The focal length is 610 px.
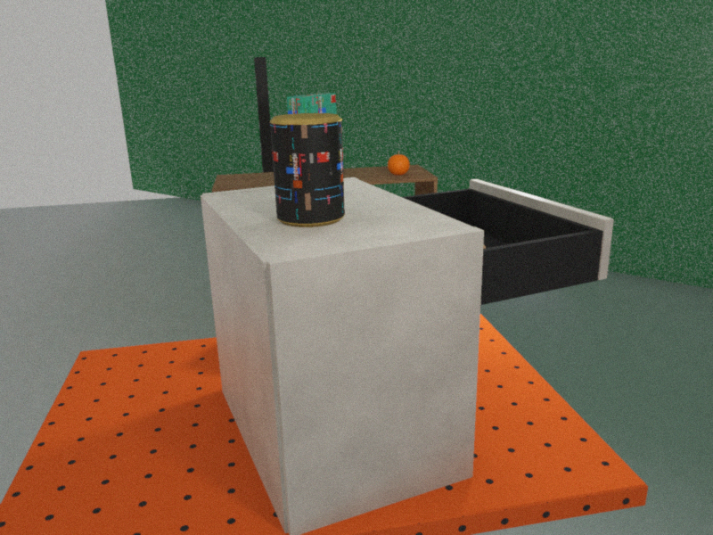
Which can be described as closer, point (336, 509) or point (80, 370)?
point (336, 509)

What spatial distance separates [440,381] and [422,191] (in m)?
1.523

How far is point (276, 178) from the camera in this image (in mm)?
629

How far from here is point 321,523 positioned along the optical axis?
62.8 centimetres

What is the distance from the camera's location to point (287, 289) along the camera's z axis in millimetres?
534

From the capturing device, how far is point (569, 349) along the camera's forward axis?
7.816 feet

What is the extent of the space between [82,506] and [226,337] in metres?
0.245

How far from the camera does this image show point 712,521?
1.499m

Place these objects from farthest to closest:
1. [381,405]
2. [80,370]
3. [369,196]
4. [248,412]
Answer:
[80,370] > [369,196] > [248,412] > [381,405]

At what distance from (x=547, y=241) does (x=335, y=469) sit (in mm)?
336

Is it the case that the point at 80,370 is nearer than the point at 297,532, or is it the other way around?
the point at 297,532

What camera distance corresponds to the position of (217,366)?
967 millimetres

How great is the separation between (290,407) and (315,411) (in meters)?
0.028

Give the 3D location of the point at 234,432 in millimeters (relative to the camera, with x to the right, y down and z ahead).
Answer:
(-159, 216, 793)

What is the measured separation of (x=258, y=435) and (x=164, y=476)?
0.438ft

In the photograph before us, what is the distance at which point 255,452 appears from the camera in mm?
713

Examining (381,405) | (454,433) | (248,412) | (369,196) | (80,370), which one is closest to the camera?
(381,405)

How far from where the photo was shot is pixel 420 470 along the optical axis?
0.662m

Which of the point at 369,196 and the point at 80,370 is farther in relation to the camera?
the point at 80,370

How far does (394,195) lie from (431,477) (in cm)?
33.8

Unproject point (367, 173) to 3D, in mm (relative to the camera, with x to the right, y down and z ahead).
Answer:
(38, -318, 2050)

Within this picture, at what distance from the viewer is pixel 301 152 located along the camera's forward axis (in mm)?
602

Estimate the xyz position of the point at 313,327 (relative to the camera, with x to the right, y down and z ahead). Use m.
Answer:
(-0.040, 0.055, 0.556)
